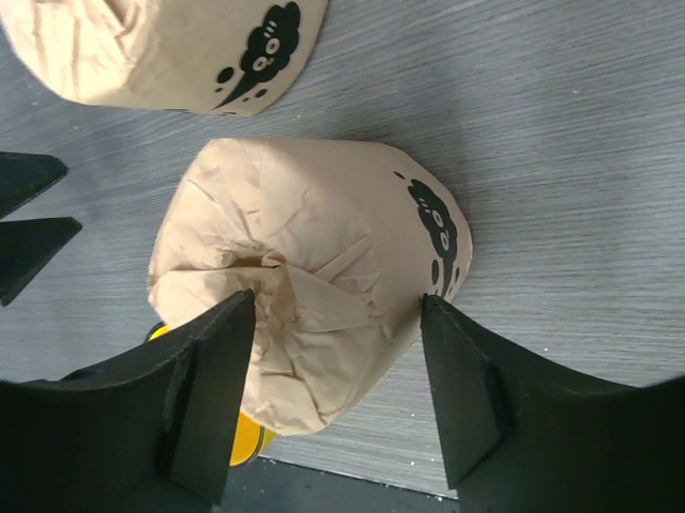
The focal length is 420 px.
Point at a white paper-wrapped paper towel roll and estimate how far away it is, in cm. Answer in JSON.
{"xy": [338, 230], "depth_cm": 12.8}
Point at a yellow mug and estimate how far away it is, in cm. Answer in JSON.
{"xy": [253, 437], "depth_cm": 20.6}
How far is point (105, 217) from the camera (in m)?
0.352
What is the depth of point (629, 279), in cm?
19.2
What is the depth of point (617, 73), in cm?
17.6
